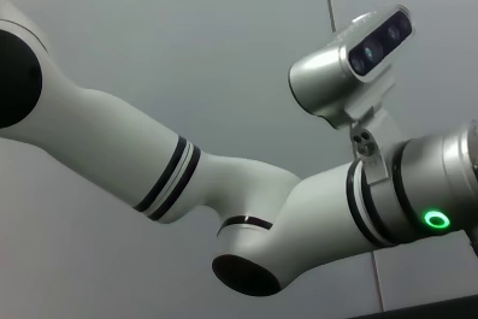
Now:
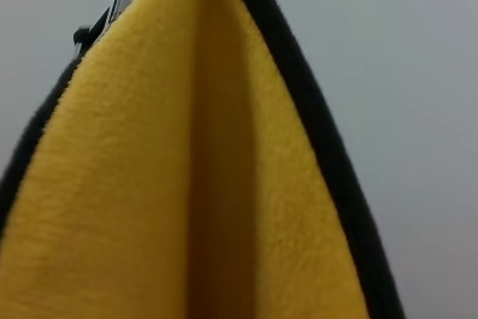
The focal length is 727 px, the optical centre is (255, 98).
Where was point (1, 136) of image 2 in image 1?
out of view
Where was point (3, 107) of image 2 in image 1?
out of view
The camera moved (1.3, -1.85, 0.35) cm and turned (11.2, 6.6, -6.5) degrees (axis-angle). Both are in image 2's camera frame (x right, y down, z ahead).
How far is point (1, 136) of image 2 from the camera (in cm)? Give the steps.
Match in image 1: out of view, so can't triangulate
Estimated depth ≈ 70.1 cm
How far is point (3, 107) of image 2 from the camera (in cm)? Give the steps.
Match in image 1: out of view, so can't triangulate
Estimated depth ≈ 70.5 cm
